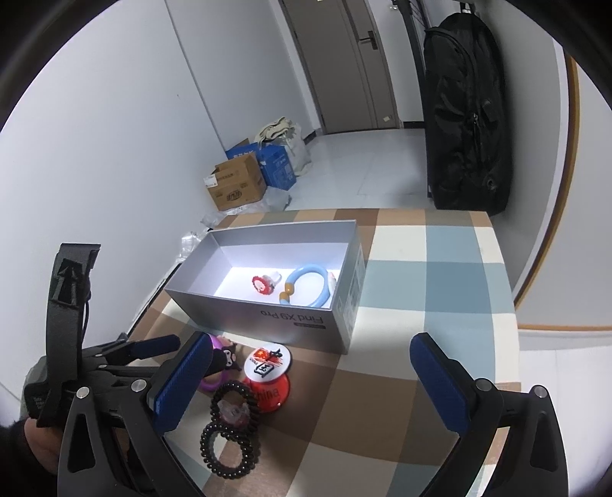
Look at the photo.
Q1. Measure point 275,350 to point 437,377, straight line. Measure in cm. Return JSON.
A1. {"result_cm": 14.5}

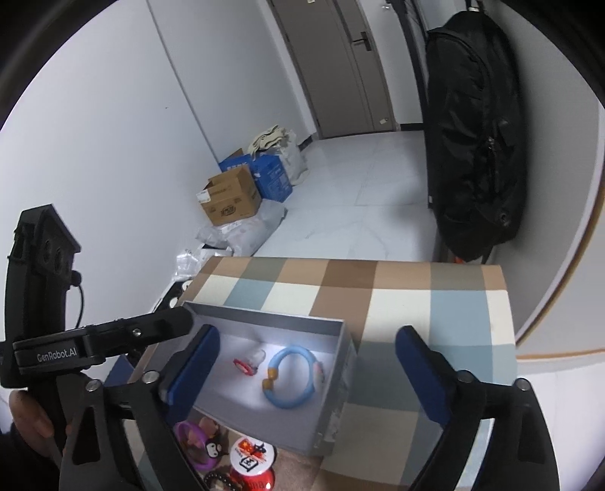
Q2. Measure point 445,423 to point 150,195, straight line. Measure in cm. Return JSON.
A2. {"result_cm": 117.9}

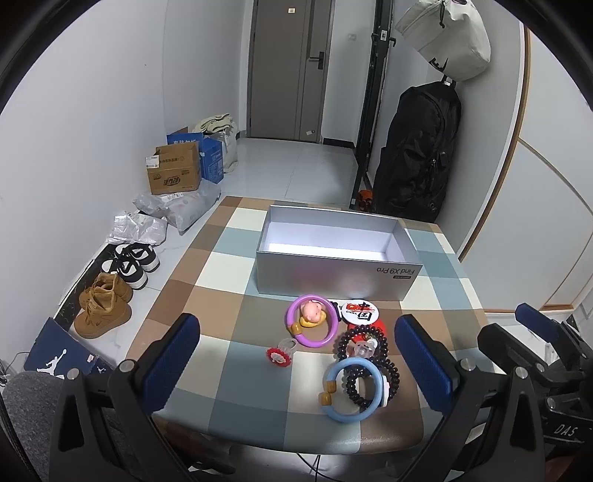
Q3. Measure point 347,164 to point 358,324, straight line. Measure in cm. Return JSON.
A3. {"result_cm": 191.0}

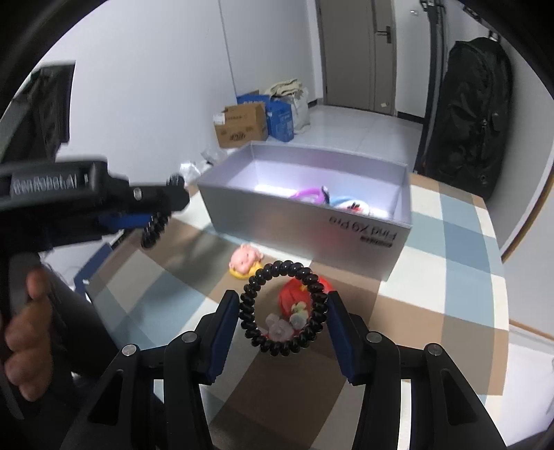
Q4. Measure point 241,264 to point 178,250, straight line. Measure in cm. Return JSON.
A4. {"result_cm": 8.9}

